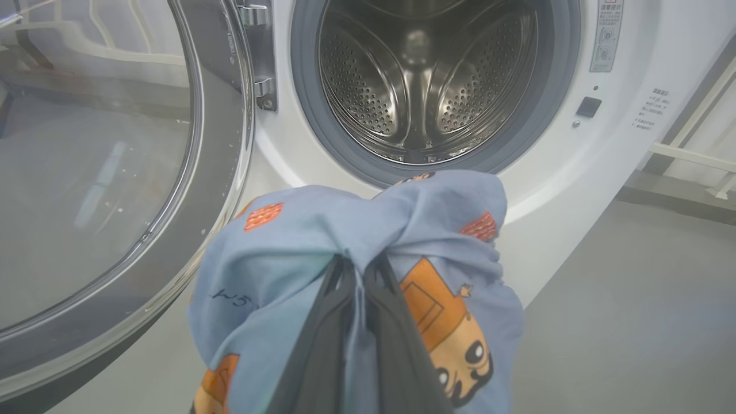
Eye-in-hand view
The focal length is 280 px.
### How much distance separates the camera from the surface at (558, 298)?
67.2cm.

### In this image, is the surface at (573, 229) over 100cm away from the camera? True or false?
False.

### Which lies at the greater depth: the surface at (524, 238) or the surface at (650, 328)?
It would be the surface at (650, 328).

